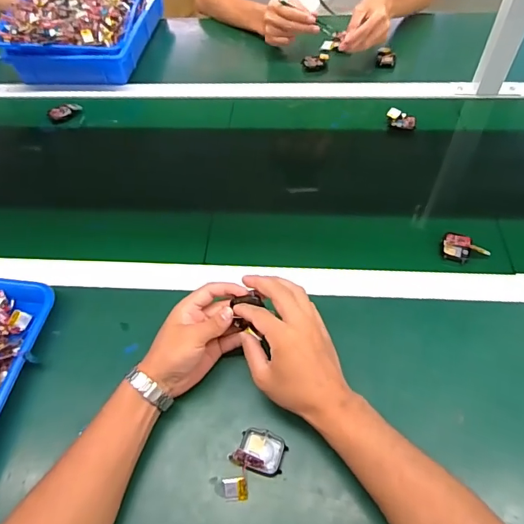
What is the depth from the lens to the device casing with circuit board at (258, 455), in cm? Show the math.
Edges: (231, 453), (281, 471)
Actual size parallel to the image plane ≈ 5.5 cm
Size in pixels = √((281 − 231)² + (471 − 453)²) = 53 px
Focal length ≈ 430 px
Distance = focal length × actual size / size in pixels = 430 × 5.5 / 53 = 44.6 cm
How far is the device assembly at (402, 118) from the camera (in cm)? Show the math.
Edges: (386, 118), (415, 119)
Actual size parallel to the image plane ≈ 5.1 cm
Size in pixels = √((415 − 386)² + (119 − 118)²) = 29 px
Distance = focal length × actual size / size in pixels = 430 × 5.1 / 29 = 75.6 cm
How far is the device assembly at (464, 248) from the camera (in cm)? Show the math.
Edges: (440, 242), (490, 256)
Actual size parallel to the image plane ≈ 7.0 cm
Size in pixels = √((490 − 440)² + (256 − 242)²) = 52 px
Distance = focal length × actual size / size in pixels = 430 × 7.0 / 52 = 57.9 cm
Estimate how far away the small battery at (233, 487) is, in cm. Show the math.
Edges: (223, 489), (247, 489)
Actual size parallel to the image plane ≈ 2.4 cm
Size in pixels = 247 − 223 = 24 px
Distance = focal length × actual size / size in pixels = 430 × 2.4 / 24 = 43.0 cm
